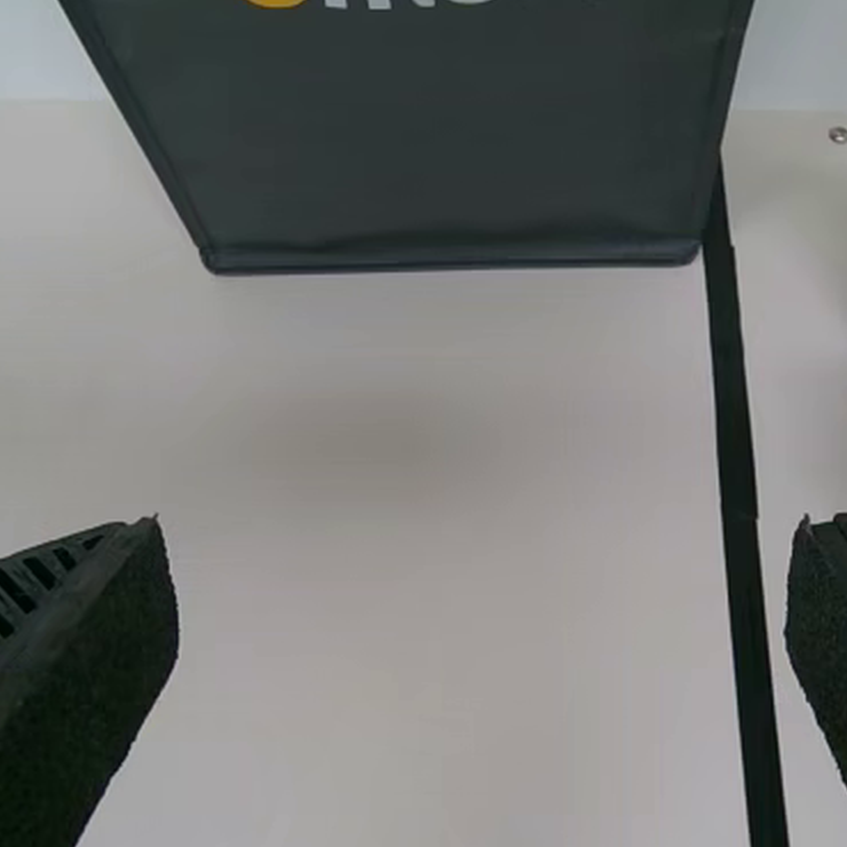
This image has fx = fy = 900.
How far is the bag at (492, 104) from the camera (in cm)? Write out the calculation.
Real size ≈ 28.7 cm
Edges: (117, 104), (726, 104)
Size in the image = 726 − 117 = 609 px
Distance from the camera = focal length × real size ÷ size in the image = 900 × 28.7 ÷ 609 = 42.4 cm
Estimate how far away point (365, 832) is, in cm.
40.2
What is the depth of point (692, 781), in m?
0.414
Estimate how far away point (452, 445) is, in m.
0.485
